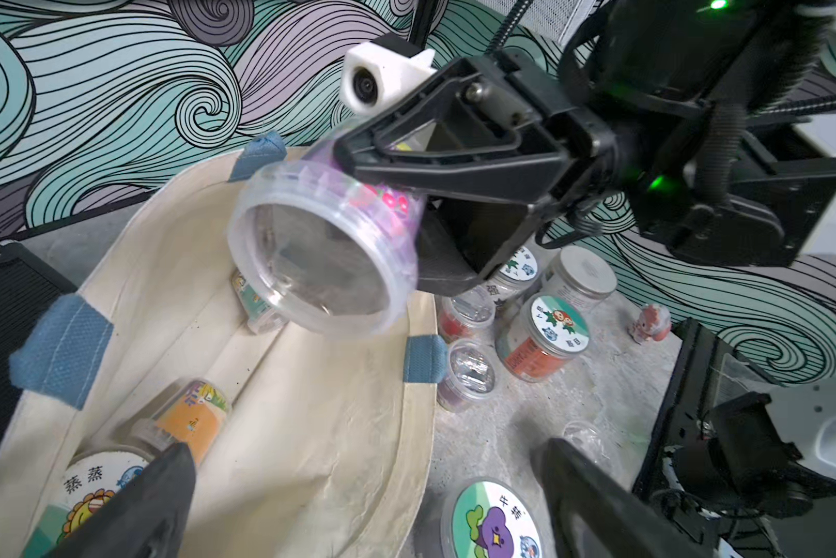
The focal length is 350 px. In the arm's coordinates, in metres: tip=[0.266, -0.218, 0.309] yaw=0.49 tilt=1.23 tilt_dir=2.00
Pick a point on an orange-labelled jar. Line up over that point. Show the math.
Orange-labelled jar: pixel (184, 421)
Spot straight below the gripper: (309, 546)
Offset right in the picture ≈ -0.121 m
Offset up in the picture ≈ 0.084 m
Picture right, in the arm's axes = (cos(yaw), sin(yaw)) = (cos(0.49), sin(0.49)) = (0.882, 0.471)
Picture up, in the arm's axes = (-sin(yaw), cos(yaw)) = (-0.471, 0.882)
Move = offset right × picture right + offset up × picture up = -0.121 × (0.882, 0.471) + 0.084 × (-0.471, 0.882) = (-0.146, 0.017) m
Target = tip + move = (0.266, -0.218) + (-0.146, 0.017) = (0.120, -0.201) m
Length of the move = √((-0.146)² + 0.017²) = 0.147 m
Lined up before the move (within 0.02 m)? 0.147 ≥ 0.02, so no
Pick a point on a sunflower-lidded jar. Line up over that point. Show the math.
Sunflower-lidded jar: pixel (92, 491)
Spot straight below the gripper: (309, 546)
Offset right in the picture ≈ -0.157 m
Offset up in the picture ≈ 0.025 m
Picture right, in the arm's axes = (cos(yaw), sin(yaw)) = (cos(0.49), sin(0.49)) = (0.882, 0.471)
Picture up, in the arm's axes = (-sin(yaw), cos(yaw)) = (-0.471, 0.882)
Move = offset right × picture right + offset up × picture up = -0.157 × (0.882, 0.471) + 0.025 × (-0.471, 0.882) = (-0.150, -0.052) m
Target = tip + move = (0.266, -0.218) + (-0.150, -0.052) = (0.116, -0.270) m
Length of the move = √((-0.150)² + (-0.052)²) = 0.159 m
Lined up before the move (within 0.02 m)? 0.159 ≥ 0.02, so no
